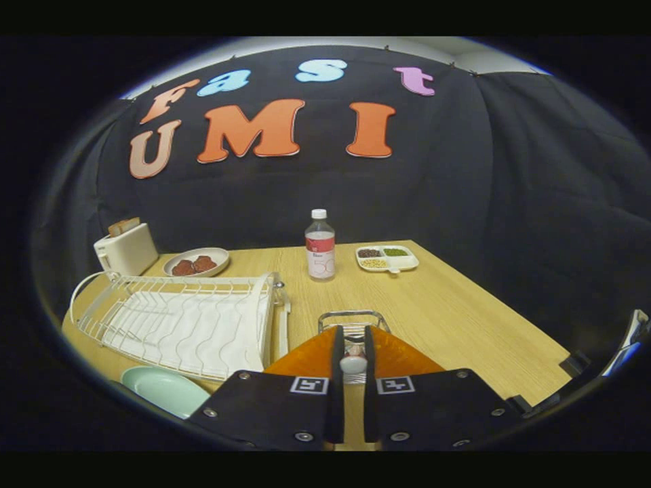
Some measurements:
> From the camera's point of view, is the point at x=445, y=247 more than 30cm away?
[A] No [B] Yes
[B] Yes
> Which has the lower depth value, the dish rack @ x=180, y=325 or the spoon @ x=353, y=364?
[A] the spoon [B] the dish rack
[A] the spoon
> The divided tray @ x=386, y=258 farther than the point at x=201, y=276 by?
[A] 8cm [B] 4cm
[A] 8cm
